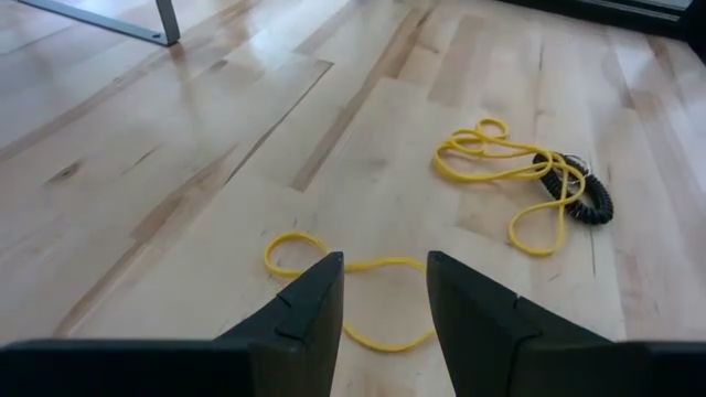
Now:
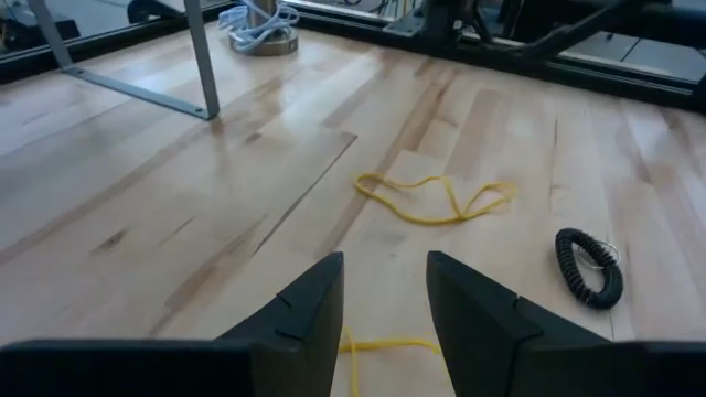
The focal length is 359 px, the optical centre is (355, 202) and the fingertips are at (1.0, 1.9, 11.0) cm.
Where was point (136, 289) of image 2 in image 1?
[97, 221]
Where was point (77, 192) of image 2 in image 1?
[21, 122]
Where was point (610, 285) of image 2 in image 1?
[599, 205]
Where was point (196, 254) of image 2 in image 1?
[162, 184]
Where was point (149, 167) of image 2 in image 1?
[103, 95]
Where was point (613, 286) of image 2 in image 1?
[603, 206]
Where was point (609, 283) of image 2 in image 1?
[598, 204]
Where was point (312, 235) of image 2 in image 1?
[288, 164]
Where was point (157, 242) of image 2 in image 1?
[117, 173]
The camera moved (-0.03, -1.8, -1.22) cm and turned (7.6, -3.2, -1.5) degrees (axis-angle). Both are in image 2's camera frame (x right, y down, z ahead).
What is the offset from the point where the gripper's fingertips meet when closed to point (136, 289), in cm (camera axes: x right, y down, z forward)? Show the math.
Same point in image 1: (97, 221)
Lens distortion: small
Corrected for the turn = (97, 221) rotated by (-7.6, 3.2, 1.5) degrees = (122, 261)
Shift in y = 261 − 289 = -28 px
Pixels from centre = 261 − 202 = 59 px
Depth = (focal length × move down − pixels from centre × move ahead) ÷ shift = (359 × (-1.8) − 59 × (-1.22)) ÷ (-28) = (-646.2 − (-71.98)) ÷ (-28) = -574.22 ÷ (-28) = 20.5 cm
Right of the camera ≈ -12.7 cm
Down from the camera ≈ 5.0 cm
From the fingertips = (right, down, depth) − fingertips = (-12.7, 5.0, 20.5) − (1.0, 1.9, 11.0) = (-13.7, 3.1, 9.5) cm
Between the fingers? no
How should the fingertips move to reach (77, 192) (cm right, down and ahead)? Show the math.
Same point in image 1: (21, 122)
Lens distortion: small
Corrected for the turn = (21, 122) rotated by (-7.6, 3.2, 1.5) degrees = (64, 166)
Shift in y = 166 − 192 = -26 px
Pixels from centre = 166 − 202 = -36 px
Depth = (focal length × move down − pixels from centre × move ahead) ÷ shift = (359 × (-1.8) − (-36) × (-1.22)) ÷ (-26) = (-646.2 − 43.92) ÷ (-26) = -690.12 ÷ (-26) = 26.5 cm
Right of the camera ≈ -20.8 cm
Down from the camera ≈ -0.8 cm
From the fingertips = (right, down, depth) − fingertips = (-20.8, -0.8, 26.5) − (1.0, 1.9, 11.0) = (-21.8, -2.7, 15.5) cm
Between the fingers? no
